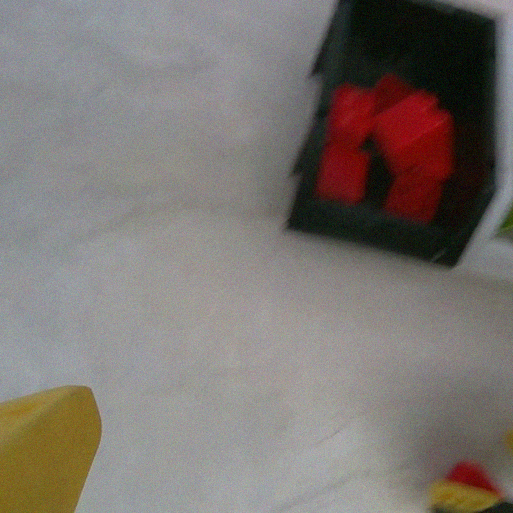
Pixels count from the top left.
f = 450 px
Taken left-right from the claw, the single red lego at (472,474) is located 94 millimeters to the right.
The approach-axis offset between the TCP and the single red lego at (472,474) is 116 millimeters.
